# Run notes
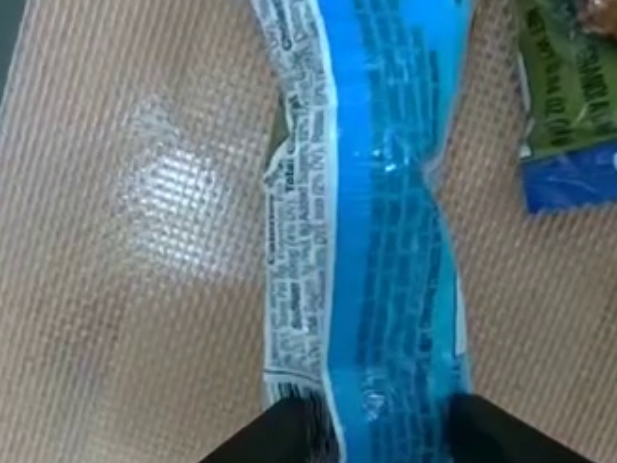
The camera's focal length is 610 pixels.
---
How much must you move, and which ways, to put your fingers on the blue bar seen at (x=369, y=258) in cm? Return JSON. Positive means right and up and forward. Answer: {"right_cm": -0.4, "up_cm": 3.1, "forward_cm": -0.1}
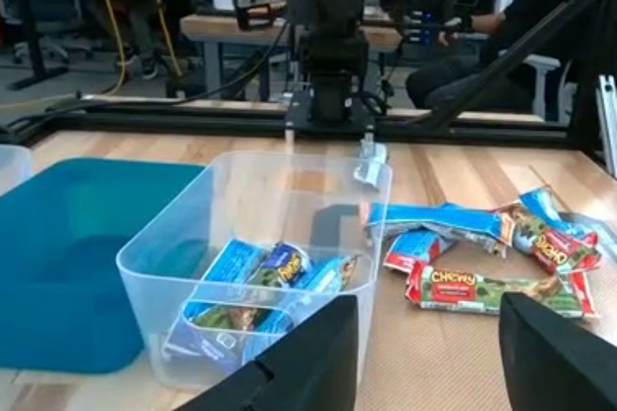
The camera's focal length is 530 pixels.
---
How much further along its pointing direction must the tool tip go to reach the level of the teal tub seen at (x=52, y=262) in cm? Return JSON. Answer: {"answer_cm": 27.2}
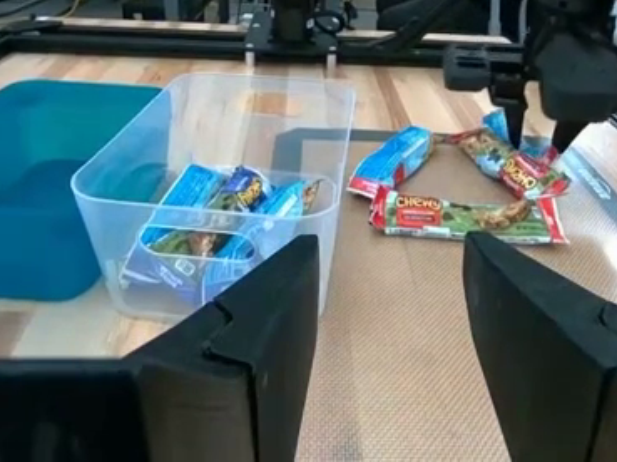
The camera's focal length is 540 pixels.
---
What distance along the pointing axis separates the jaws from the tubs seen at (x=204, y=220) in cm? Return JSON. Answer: {"answer_cm": 14.0}
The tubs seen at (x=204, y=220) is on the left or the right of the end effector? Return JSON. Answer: {"answer": "left"}
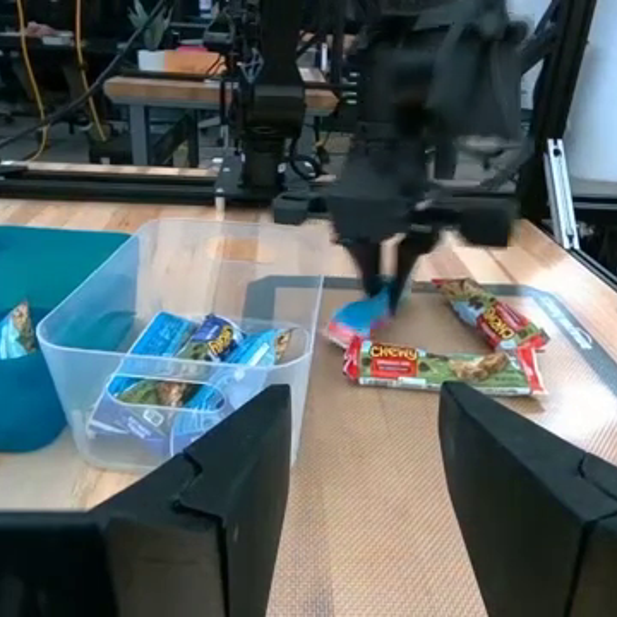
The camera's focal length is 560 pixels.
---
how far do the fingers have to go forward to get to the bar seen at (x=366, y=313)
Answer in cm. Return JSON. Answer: {"answer_cm": 32.3}
